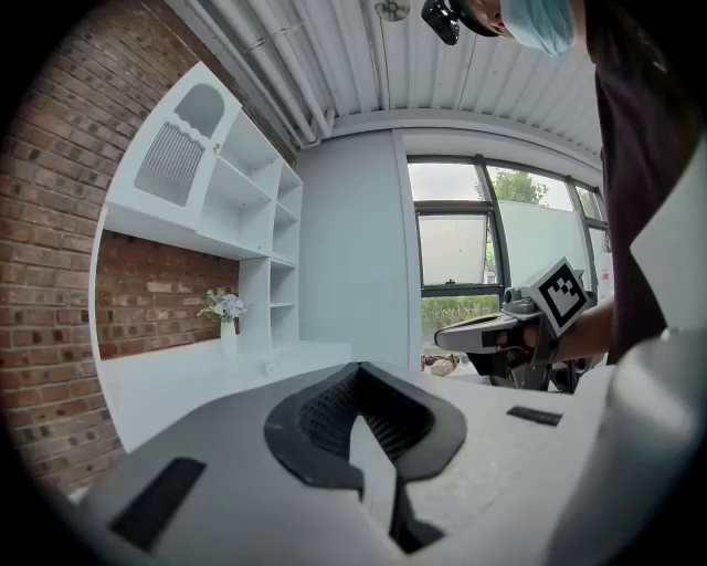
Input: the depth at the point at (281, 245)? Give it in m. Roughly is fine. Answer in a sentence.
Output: The camera is separated from the point at (281, 245) by 1.1 m.
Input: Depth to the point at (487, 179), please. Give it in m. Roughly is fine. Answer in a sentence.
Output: Relative to the camera, the point at (487, 179) sits at a depth of 1.4 m.
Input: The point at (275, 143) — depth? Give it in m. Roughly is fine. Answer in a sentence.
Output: In this image, the depth of the point at (275, 143) is roughly 1.2 m.
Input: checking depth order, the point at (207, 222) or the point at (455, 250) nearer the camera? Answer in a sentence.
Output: Comparing how far the point at (207, 222) and the point at (455, 250) are from the camera, the nearer is the point at (207, 222).
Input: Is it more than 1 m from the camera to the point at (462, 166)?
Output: Yes
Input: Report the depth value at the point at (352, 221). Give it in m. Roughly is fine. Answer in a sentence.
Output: From the lens, the point at (352, 221) is about 1.4 m away.
